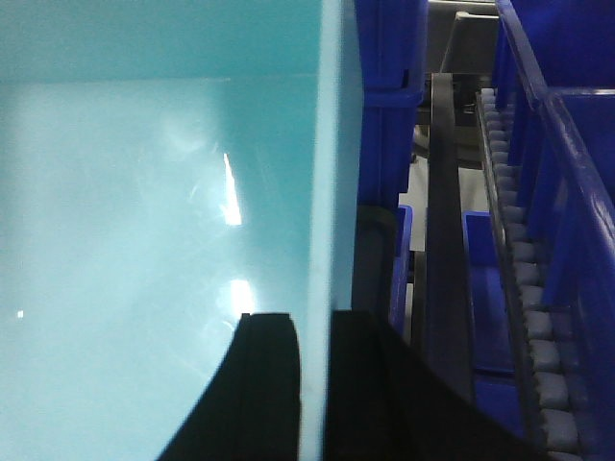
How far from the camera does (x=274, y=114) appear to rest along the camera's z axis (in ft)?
0.778

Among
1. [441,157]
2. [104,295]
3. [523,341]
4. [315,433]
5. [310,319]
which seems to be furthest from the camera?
[441,157]

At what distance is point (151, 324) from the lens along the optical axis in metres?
0.214

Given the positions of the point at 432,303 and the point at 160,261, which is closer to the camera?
the point at 160,261

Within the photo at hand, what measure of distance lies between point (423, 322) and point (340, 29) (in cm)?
40.1

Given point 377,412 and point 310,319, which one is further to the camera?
point 310,319

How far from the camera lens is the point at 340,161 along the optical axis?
0.445ft

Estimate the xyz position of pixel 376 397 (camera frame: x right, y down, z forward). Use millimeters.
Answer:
(12, 31, 80)

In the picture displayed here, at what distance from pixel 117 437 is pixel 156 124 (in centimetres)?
14.1

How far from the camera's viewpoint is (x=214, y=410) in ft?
0.259

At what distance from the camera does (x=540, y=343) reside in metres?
0.481

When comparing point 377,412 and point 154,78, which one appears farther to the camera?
point 154,78

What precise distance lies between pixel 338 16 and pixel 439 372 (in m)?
0.328

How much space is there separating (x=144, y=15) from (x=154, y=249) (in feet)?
0.373

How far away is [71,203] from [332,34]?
6.03 inches

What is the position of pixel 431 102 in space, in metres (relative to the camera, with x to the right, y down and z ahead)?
(0.215, -0.195, 0.824)

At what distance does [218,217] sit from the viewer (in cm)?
22.5

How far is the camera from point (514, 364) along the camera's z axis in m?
0.493

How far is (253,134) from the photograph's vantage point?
0.761 feet

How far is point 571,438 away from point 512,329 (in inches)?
5.15

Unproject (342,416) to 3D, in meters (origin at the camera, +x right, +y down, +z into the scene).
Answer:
(0.005, 0.031, 0.074)

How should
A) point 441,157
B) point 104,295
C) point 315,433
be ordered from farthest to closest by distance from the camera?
point 441,157
point 104,295
point 315,433

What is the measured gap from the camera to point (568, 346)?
0.445 m
